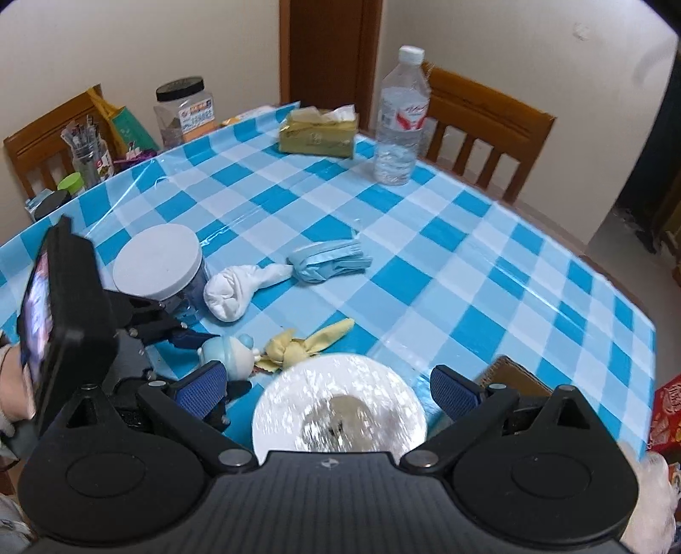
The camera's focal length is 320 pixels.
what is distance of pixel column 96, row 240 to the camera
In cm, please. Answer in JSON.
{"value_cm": 38.9}

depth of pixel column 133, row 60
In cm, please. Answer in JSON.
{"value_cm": 74.1}

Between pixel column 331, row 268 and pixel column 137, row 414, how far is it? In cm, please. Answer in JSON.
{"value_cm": 28.6}

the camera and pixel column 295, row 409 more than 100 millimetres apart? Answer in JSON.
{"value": true}

